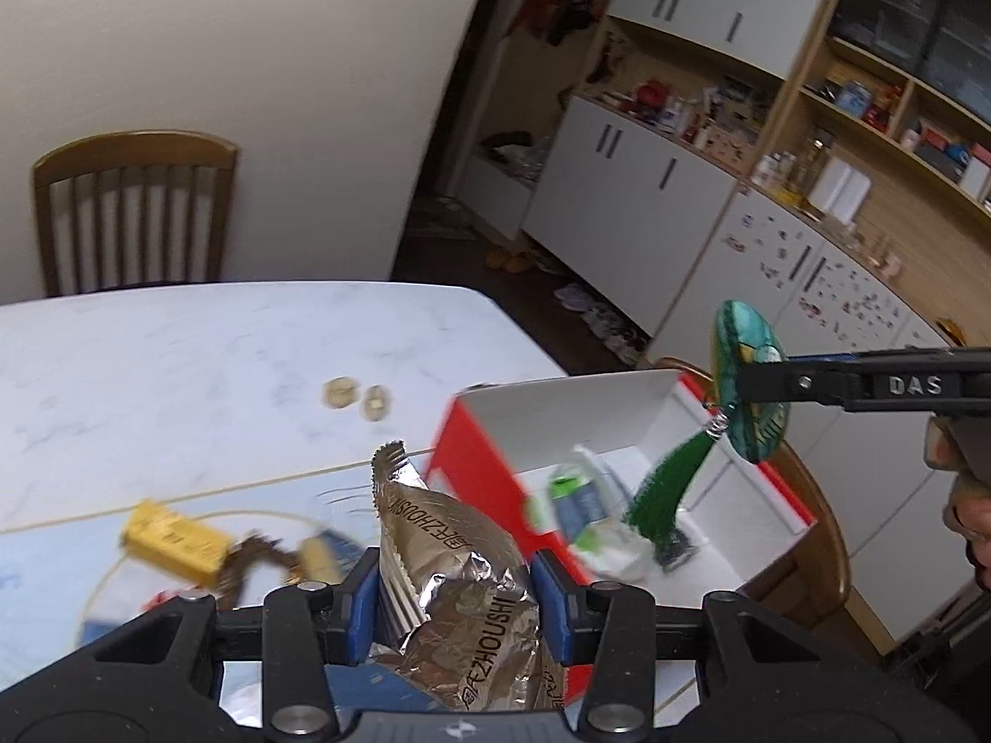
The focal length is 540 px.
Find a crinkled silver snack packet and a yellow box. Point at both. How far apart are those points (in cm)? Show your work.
Crinkled silver snack packet: pixel (454, 577), depth ≈ 12.7 cm
Yellow box: pixel (158, 535), depth ≈ 30.5 cm
Difference across the image ≈ 19.4 cm
Depth difference = 30.5 - 12.7 = 17.8 cm
Straight-line distance = √(difference across the image² + depth difference²) = √(19.4² + 17.8²) = 26.3 cm
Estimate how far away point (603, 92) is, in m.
2.244
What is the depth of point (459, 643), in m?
0.125
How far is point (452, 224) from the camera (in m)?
2.905
